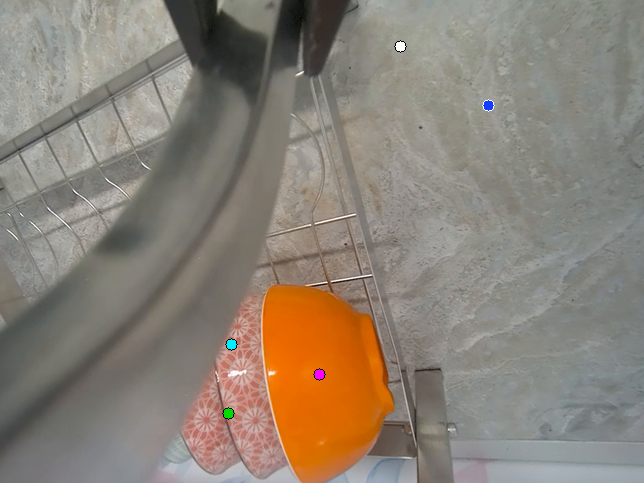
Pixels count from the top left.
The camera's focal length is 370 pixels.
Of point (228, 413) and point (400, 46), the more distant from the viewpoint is point (400, 46).
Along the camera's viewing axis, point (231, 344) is 20cm out.
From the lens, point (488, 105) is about 25cm away.
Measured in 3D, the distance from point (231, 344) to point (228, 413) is 4cm.
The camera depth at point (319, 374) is 19cm.
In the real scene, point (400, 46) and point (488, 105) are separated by 6cm, point to point.
